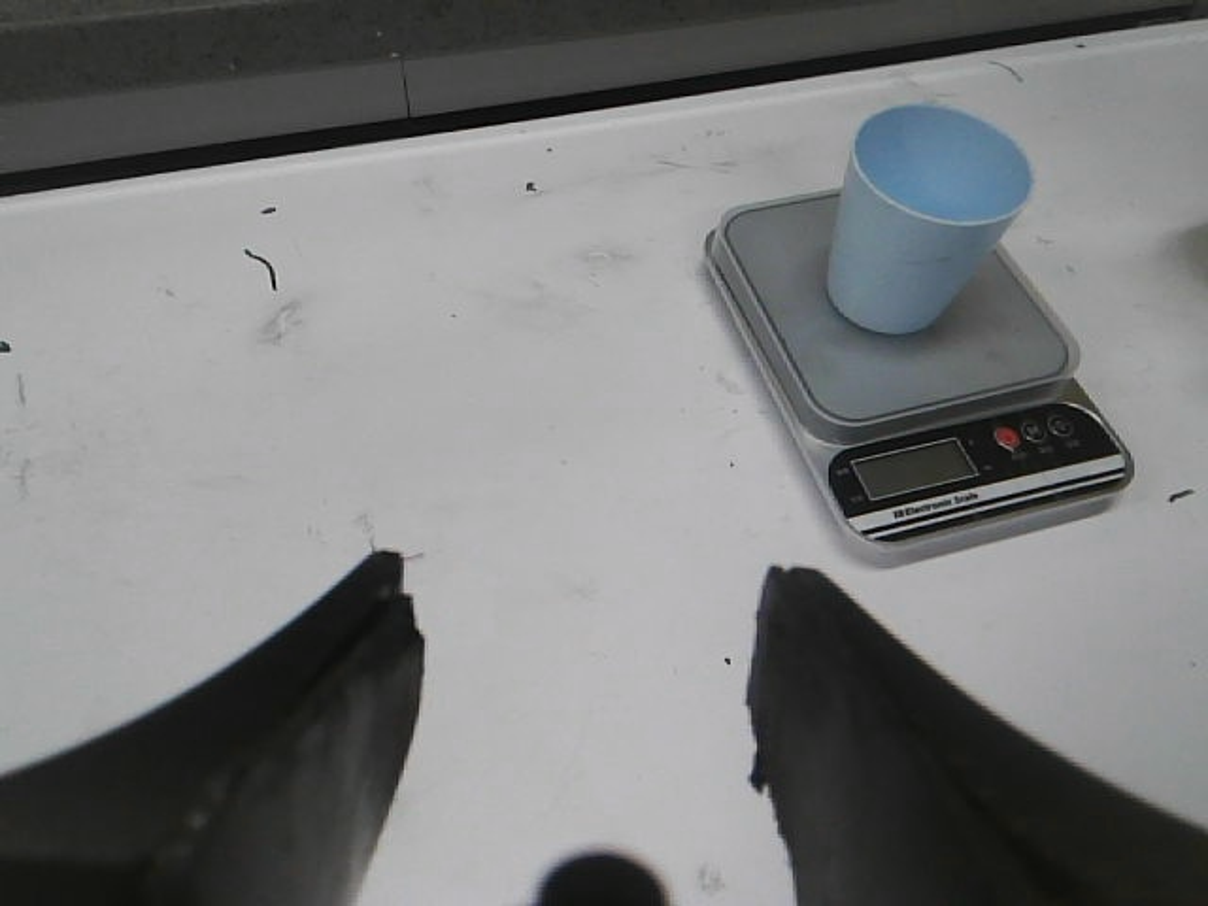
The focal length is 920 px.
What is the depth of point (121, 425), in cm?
43.1
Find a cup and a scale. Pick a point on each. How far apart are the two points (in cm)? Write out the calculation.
Cup: pixel (937, 184), depth ≈ 42.7 cm
Scale: pixel (950, 435), depth ≈ 42.7 cm
Gap in the image plane ≈ 11.5 cm
Depth gap = 42.7 - 42.7 = 0.0 cm
Straight-line distance = √(gap in the image plane² + depth gap²) = √(11.5² + 0.0²) = 11.5 cm
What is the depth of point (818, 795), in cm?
9.9
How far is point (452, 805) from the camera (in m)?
0.34
